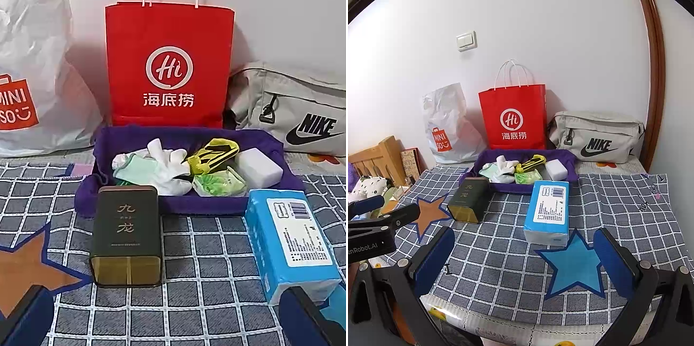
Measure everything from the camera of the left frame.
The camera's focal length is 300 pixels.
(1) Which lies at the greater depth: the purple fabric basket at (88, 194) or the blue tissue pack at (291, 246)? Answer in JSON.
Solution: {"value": "purple fabric basket"}
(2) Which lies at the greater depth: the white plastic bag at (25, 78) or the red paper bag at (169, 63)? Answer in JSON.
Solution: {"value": "red paper bag"}
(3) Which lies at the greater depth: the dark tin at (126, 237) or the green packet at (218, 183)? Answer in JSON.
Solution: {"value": "green packet"}
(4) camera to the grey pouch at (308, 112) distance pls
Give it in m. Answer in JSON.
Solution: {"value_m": 0.548}
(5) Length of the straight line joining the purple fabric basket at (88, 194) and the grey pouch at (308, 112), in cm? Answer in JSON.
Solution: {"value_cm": 46.0}
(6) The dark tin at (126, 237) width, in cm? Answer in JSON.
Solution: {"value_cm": 7.8}
